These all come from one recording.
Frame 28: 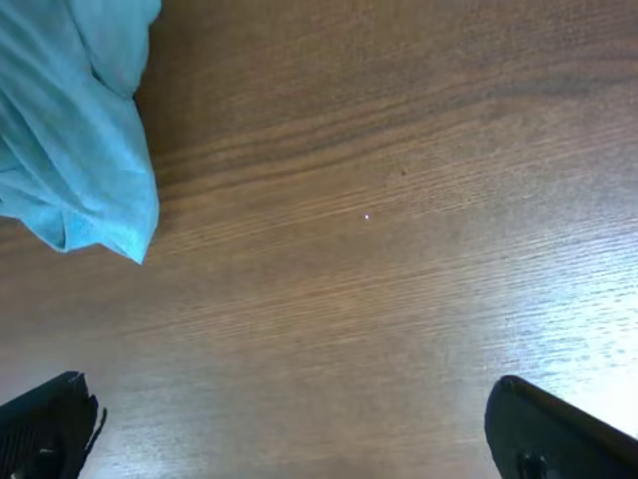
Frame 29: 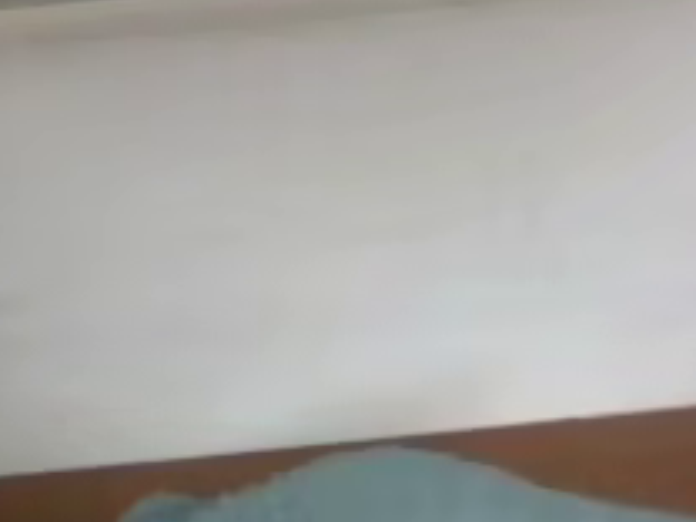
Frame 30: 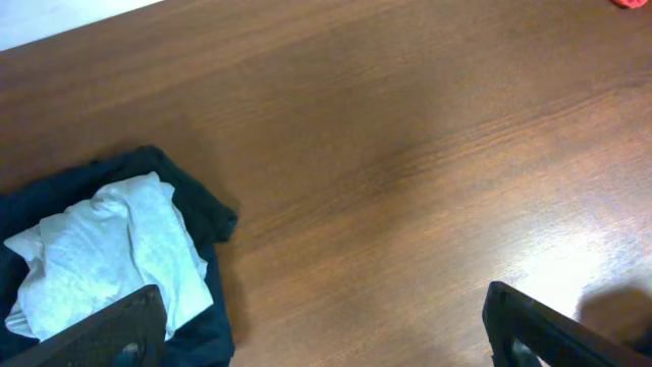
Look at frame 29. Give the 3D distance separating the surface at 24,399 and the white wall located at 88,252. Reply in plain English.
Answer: Estimated: 14.2cm.
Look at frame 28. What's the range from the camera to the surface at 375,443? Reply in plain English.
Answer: It's roughly 27.2cm from the lens.
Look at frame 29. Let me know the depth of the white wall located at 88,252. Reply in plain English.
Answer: Maybe 67.8cm.
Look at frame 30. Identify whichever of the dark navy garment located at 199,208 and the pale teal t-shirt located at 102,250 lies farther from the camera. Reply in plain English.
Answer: Probably the dark navy garment.
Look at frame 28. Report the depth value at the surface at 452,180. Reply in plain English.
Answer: Approximately 23.7cm.
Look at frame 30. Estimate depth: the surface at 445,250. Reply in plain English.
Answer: Close to 45.4cm.
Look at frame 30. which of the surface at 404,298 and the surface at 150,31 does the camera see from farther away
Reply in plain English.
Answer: It's the surface at 150,31.
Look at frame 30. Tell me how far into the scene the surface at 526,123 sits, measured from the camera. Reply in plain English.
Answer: The depth is 50.0cm.
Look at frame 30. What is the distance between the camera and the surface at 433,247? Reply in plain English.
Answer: Its depth is about 45.4cm.
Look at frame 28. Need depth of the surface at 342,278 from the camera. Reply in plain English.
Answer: 25.4cm.
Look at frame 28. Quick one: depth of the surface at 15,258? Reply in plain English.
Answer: Looks like 27.5cm.
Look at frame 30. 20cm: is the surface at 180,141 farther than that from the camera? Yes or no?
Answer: yes
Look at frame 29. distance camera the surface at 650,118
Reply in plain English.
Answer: Roughly 70.3cm.
